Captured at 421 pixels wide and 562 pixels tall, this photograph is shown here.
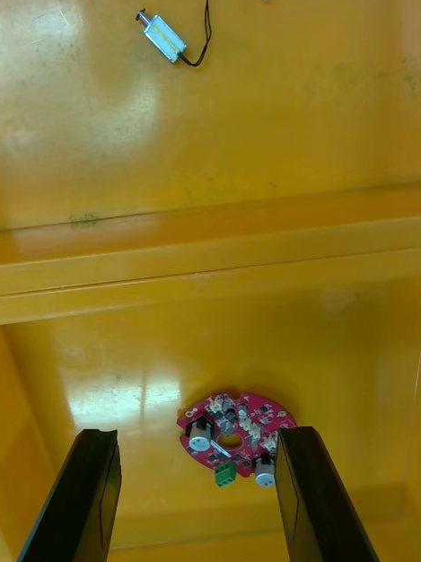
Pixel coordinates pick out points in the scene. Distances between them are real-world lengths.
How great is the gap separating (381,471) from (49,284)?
317mm

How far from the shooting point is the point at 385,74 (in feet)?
0.652

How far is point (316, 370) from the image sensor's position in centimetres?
26.9

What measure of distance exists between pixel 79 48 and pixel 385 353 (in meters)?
0.284

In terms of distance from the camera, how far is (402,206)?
0.603 feet

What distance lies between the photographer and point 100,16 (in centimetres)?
18.0

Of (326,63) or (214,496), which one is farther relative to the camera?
(214,496)

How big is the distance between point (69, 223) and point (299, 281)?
0.145 metres

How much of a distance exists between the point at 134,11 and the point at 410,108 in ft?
0.542

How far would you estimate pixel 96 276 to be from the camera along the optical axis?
0.542 feet

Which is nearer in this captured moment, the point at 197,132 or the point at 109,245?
the point at 109,245

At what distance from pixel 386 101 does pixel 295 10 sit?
0.072 metres

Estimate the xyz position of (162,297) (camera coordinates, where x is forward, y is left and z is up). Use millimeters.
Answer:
(171, 24, -8)

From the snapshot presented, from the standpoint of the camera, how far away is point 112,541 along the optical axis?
32.7cm

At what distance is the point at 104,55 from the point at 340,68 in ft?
0.431

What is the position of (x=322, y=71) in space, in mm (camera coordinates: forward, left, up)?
(196, -63, 118)

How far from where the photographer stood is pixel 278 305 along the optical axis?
24.7 centimetres

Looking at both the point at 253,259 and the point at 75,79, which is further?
the point at 75,79

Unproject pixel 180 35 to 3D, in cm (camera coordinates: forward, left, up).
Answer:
(18.6, 1.6, 13.3)

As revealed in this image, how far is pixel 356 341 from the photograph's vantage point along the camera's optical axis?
0.860ft

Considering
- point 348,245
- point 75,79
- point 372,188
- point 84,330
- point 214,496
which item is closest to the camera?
point 348,245

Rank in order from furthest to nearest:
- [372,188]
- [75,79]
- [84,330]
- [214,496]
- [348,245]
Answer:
[214,496] > [84,330] > [372,188] > [75,79] > [348,245]

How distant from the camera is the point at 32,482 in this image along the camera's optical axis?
262 mm
